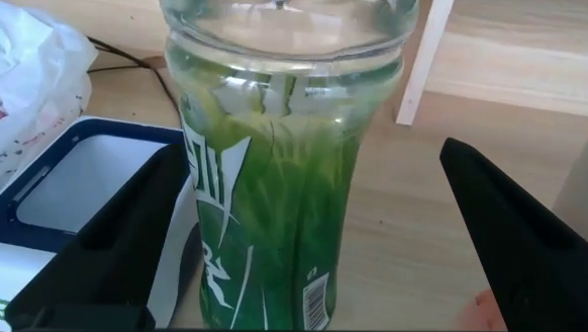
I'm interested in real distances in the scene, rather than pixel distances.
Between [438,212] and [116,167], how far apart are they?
0.777ft

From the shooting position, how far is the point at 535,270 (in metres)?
0.08

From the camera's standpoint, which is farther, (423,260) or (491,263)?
(423,260)

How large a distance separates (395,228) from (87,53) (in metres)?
0.32

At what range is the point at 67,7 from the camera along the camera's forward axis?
1.518ft

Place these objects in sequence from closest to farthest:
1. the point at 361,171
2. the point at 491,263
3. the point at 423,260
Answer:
the point at 491,263 < the point at 423,260 < the point at 361,171

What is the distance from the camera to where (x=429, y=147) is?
346 millimetres

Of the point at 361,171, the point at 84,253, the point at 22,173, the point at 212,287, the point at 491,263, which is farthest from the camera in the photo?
the point at 361,171

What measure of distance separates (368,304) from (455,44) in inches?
12.55

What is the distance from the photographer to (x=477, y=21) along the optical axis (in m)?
0.36

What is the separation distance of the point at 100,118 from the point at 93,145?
0.02 meters

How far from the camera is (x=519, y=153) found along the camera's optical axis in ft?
1.15

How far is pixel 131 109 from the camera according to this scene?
0.37 metres

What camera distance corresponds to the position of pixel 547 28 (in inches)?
14.23

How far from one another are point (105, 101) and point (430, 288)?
14.98 inches

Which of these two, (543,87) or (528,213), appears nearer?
(528,213)

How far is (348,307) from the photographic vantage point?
0.20 metres

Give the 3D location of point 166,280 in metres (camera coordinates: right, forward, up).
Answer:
(-0.062, 0.161, -0.056)

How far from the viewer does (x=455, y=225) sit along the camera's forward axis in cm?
26.0

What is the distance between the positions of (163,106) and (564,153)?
1.469 feet

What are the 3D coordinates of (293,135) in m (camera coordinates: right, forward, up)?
(0.000, 0.081, 0.007)

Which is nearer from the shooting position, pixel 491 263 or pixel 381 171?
pixel 491 263

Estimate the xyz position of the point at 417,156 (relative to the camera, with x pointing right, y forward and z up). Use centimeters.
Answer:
(12.4, 33.2, 1.0)
